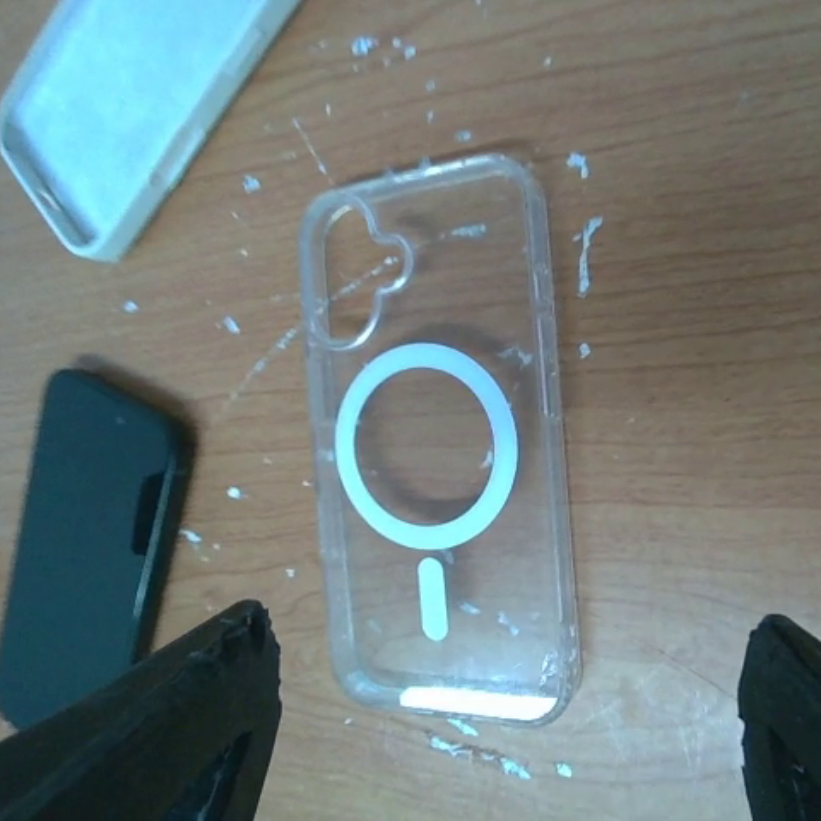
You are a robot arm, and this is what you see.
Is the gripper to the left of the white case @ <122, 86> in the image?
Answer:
no
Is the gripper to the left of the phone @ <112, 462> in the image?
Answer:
no
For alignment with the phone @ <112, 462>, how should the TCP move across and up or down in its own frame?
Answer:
left 14.1 cm, down 5.2 cm
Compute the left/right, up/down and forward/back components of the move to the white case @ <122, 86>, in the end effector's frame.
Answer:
left 13.8 cm, up 6.5 cm, forward 18.5 cm
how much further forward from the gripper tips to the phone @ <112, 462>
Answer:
about 12.6 cm
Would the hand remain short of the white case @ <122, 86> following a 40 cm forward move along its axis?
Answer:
no
